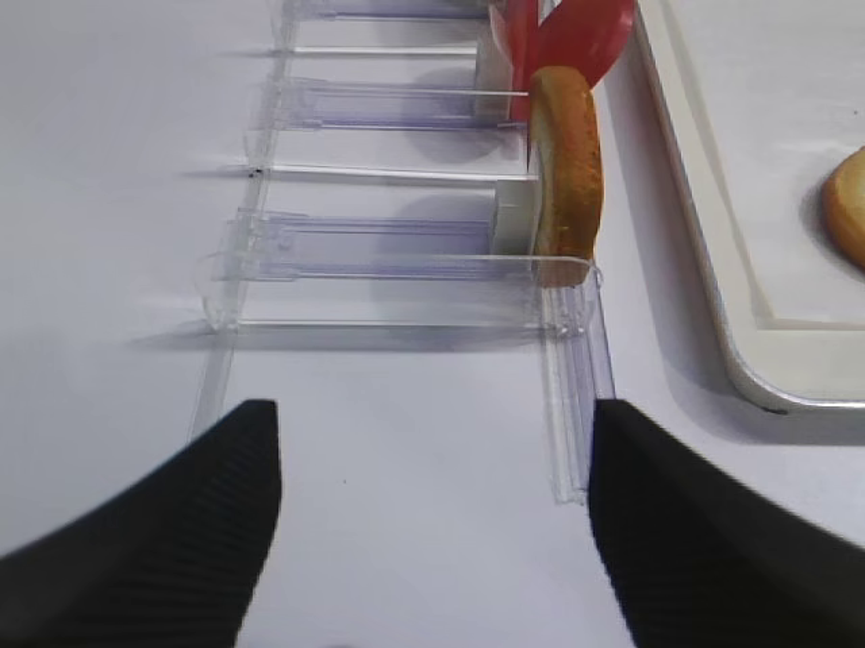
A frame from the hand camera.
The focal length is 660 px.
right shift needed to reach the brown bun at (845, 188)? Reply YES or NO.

YES.

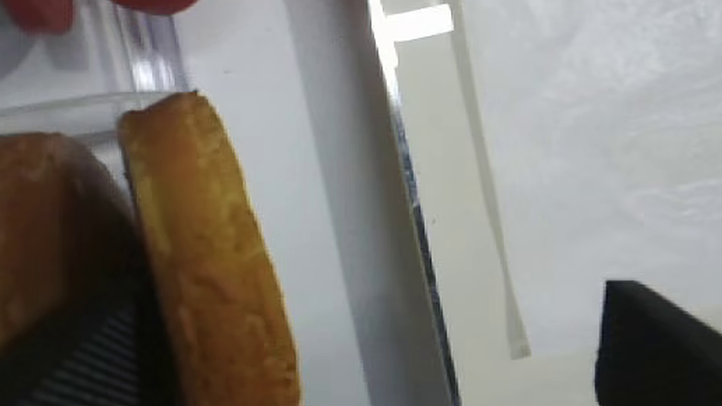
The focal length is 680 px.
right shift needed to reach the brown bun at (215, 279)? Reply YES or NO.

NO.

